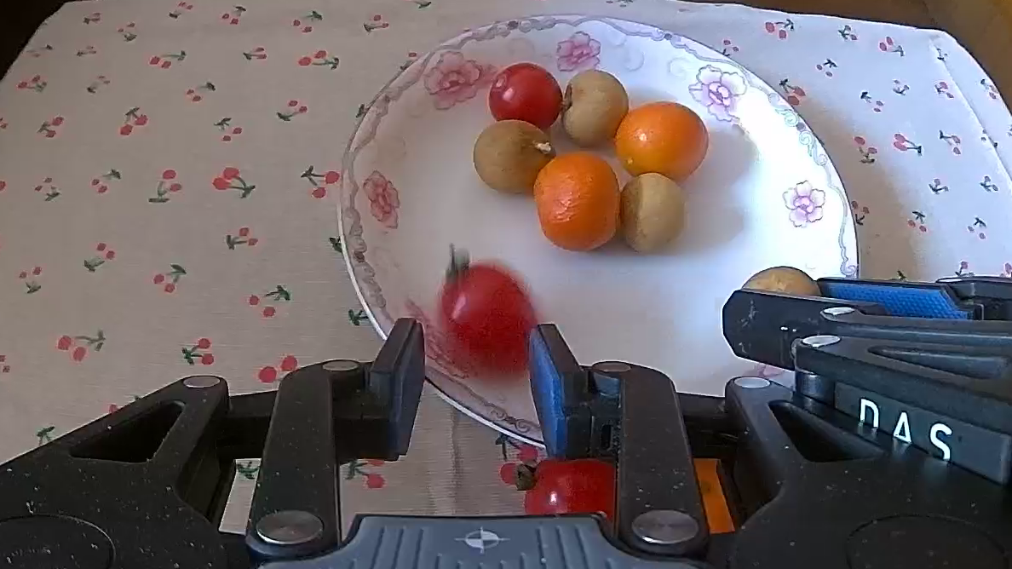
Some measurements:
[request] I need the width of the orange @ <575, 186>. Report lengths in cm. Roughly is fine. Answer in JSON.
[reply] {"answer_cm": 3}
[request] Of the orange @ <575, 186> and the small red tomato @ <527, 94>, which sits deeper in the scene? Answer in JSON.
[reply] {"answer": "small red tomato"}
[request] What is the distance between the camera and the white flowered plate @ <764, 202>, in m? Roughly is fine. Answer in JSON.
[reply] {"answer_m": 0.24}
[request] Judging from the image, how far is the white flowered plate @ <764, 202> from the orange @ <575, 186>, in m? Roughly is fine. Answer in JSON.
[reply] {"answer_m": 0.09}
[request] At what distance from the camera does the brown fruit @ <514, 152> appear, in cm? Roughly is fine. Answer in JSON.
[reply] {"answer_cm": 23}
